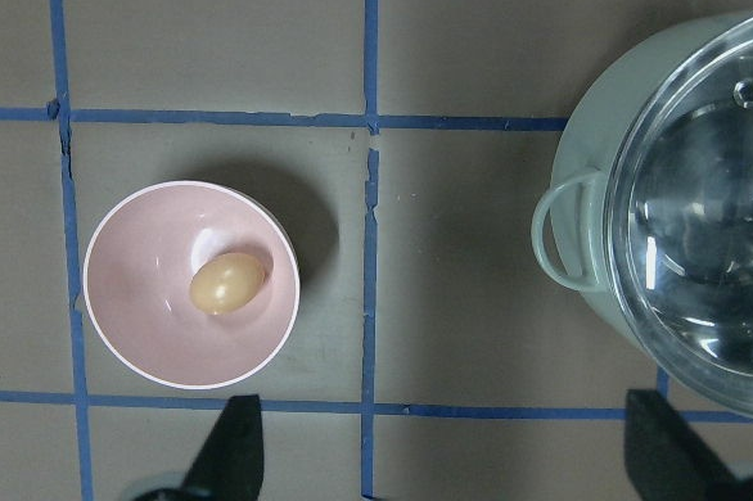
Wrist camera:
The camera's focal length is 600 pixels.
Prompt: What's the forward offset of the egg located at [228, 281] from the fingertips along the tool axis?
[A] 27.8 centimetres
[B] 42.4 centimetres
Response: [A] 27.8 centimetres

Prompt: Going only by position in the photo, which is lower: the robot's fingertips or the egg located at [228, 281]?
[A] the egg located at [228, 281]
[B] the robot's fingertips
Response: [B] the robot's fingertips

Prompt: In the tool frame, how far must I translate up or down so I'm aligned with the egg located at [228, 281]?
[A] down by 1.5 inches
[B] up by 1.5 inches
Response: [A] down by 1.5 inches

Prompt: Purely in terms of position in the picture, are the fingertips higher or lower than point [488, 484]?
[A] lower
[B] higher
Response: [B] higher

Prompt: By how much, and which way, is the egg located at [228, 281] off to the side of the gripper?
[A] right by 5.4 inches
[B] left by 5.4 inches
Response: [B] left by 5.4 inches

